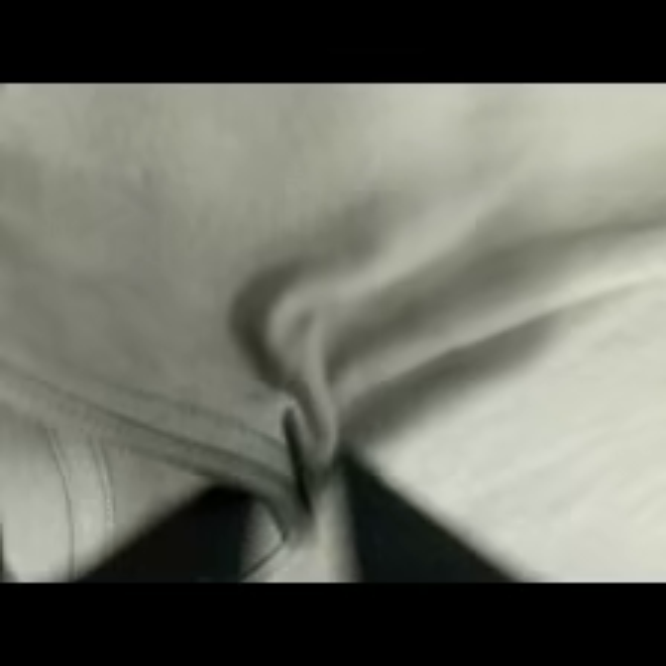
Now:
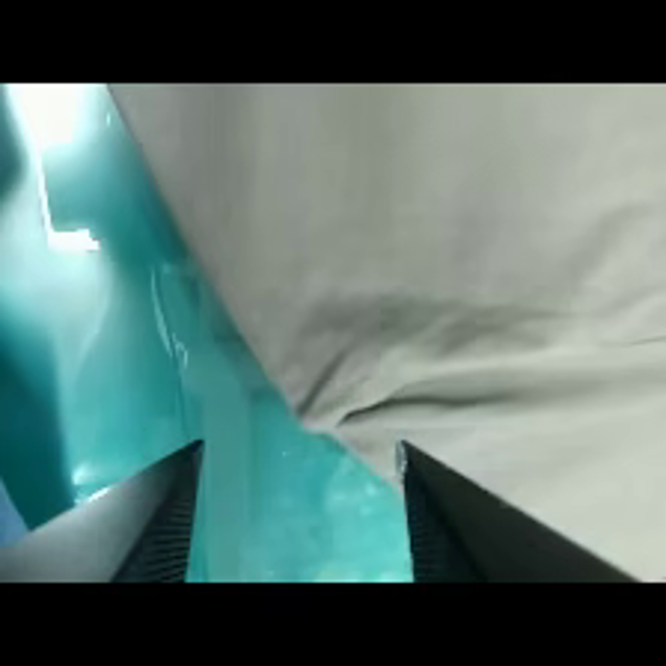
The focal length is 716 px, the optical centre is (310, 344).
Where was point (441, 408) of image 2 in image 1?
out of view
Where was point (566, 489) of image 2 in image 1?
out of view
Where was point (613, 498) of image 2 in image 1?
out of view
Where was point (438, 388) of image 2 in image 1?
out of view
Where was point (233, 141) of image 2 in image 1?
out of view
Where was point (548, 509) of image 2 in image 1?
out of view
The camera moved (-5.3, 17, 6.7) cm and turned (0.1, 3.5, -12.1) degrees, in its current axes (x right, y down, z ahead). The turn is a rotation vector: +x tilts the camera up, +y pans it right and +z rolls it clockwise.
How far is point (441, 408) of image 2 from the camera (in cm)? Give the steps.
Match in image 1: out of view, so can't triangulate
Depth ≈ 24.3 cm
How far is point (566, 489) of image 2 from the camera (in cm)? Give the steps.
Match in image 1: out of view, so can't triangulate
Depth ≈ 27.3 cm
